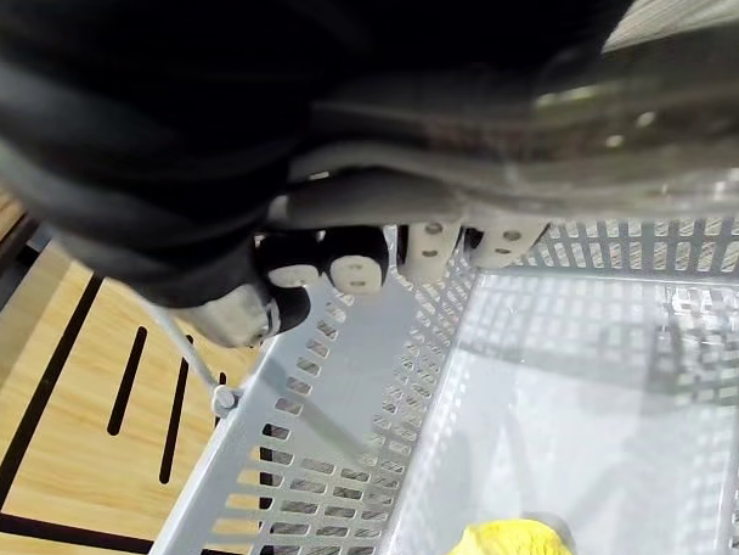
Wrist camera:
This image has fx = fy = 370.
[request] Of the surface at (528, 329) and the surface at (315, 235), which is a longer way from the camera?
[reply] surface at (528, 329)
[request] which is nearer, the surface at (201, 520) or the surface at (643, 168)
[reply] surface at (643, 168)
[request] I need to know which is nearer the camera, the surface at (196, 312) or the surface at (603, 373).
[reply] surface at (196, 312)
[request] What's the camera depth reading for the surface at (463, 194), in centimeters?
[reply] 6.5
